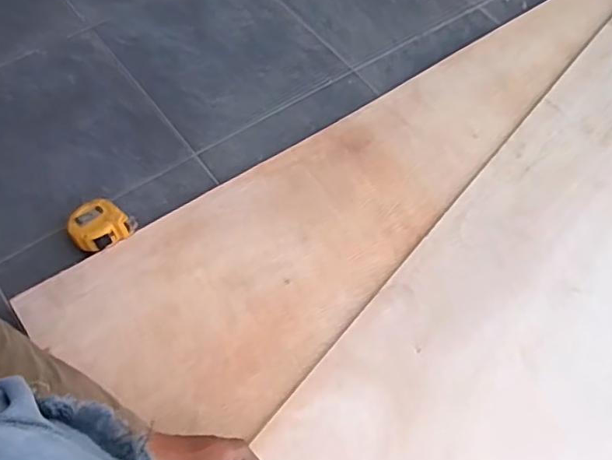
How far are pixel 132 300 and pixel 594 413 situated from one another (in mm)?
546

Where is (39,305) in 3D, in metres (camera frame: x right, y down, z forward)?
(-0.305, 0.086, 0.624)

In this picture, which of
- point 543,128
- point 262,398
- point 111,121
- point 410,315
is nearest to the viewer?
point 262,398

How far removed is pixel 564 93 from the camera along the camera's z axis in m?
0.919

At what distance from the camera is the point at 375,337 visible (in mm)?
672

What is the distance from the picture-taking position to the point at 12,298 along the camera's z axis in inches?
24.66

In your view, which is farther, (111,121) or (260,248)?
(111,121)

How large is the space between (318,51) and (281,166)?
10.23 inches

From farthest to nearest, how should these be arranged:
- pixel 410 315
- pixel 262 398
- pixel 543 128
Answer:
pixel 543 128 → pixel 410 315 → pixel 262 398

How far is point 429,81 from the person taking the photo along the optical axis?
0.907m

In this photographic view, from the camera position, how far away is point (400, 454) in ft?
2.021

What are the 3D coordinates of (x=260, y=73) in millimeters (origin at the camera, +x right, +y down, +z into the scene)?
(-73, -245, 875)

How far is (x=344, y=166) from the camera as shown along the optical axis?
797 mm

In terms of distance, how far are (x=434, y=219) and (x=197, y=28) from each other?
48.5cm

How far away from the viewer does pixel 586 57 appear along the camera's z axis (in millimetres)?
967

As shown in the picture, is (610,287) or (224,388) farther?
(610,287)

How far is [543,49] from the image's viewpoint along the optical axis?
0.972 m

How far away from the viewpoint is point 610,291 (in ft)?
2.469

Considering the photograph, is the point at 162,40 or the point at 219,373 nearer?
the point at 219,373

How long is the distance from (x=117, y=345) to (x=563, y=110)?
741mm

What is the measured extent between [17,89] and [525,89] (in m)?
0.783

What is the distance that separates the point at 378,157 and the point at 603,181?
12.84 inches

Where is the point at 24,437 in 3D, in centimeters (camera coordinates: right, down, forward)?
(-11.5, 8.4, 22.2)
